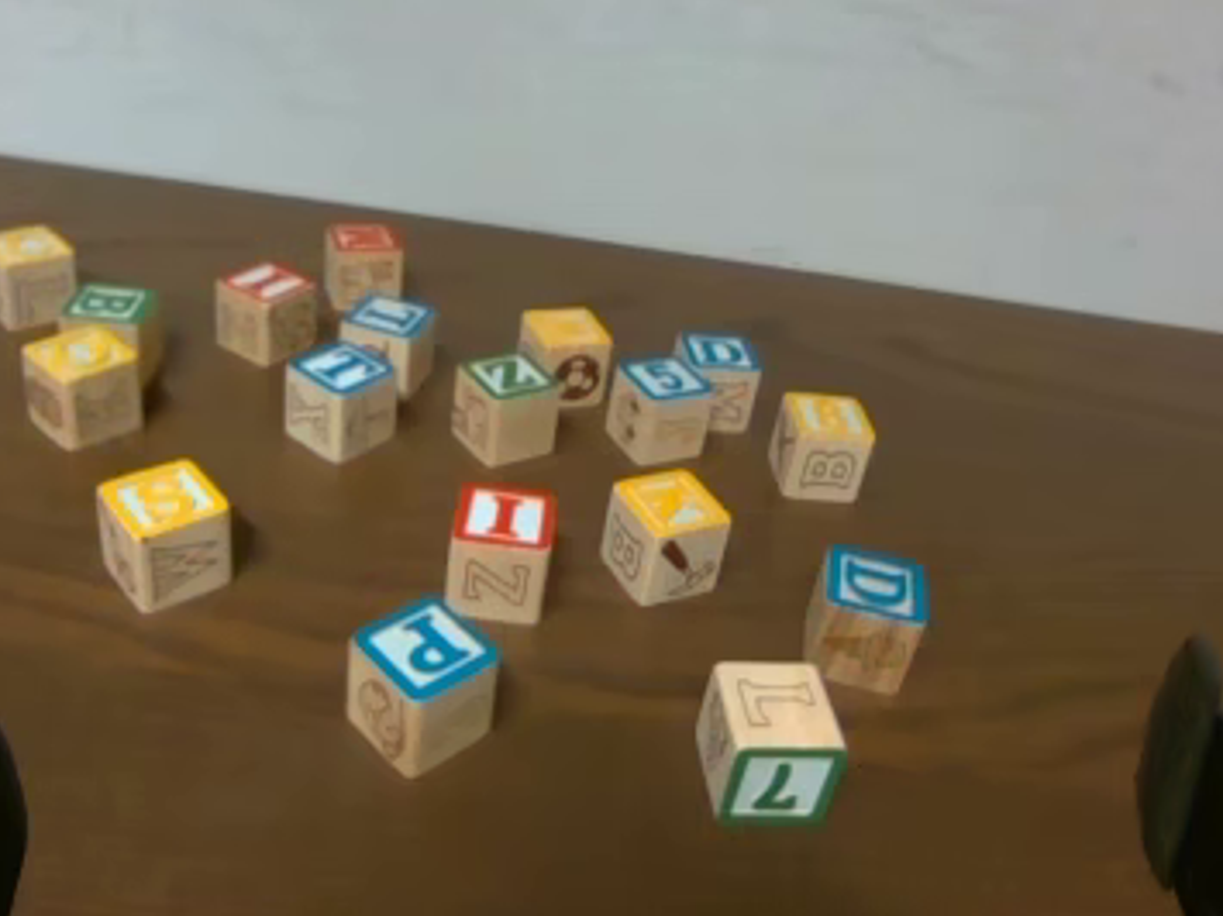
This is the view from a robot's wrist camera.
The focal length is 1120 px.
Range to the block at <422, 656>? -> Roughly 0.293 m from the viewpoint.
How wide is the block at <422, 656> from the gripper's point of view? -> Around 0.043 m, I'd say.
